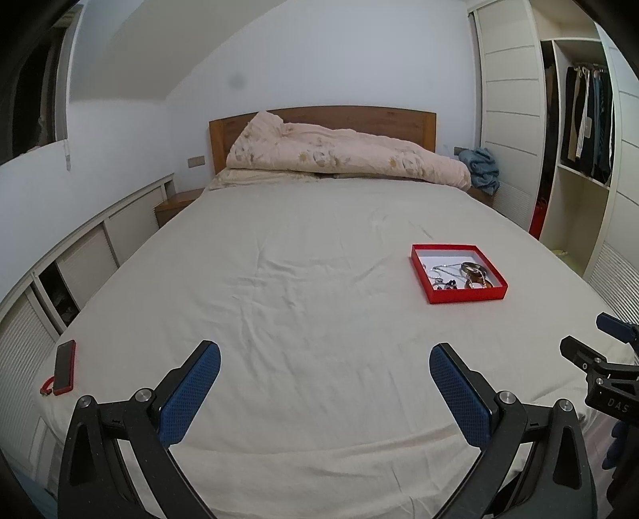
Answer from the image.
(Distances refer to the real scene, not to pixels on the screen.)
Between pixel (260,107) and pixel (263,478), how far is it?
It's about 2.07 m.

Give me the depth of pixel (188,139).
About 1.63 m from the camera.

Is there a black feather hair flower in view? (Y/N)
N

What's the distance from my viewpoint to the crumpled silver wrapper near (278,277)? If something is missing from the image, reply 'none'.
none

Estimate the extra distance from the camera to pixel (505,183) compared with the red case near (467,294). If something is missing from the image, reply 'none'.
Something like 0.99 m.

